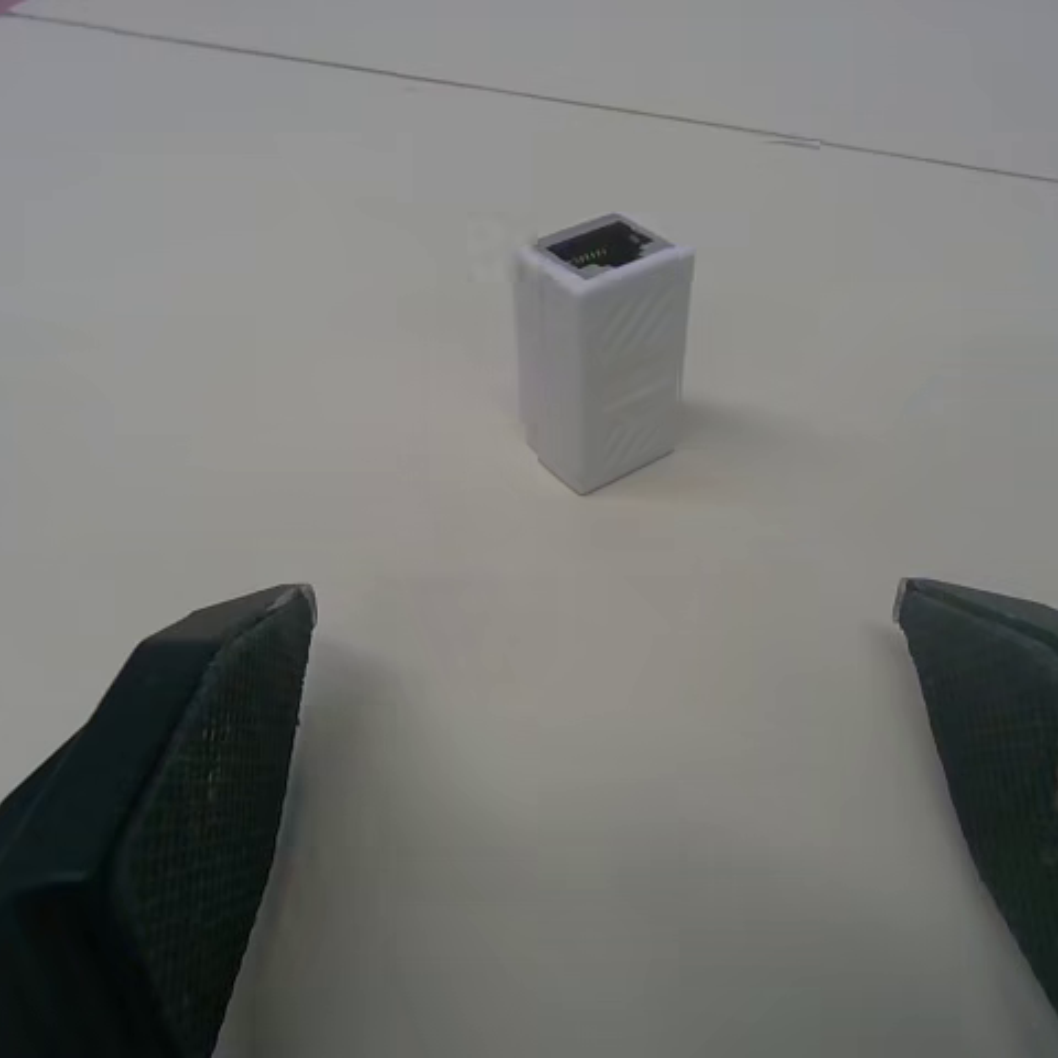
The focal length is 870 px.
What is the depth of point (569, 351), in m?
0.115
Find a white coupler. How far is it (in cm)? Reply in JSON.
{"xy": [602, 353], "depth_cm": 11.4}
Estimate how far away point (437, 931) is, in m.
0.085
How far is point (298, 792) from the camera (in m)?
0.097
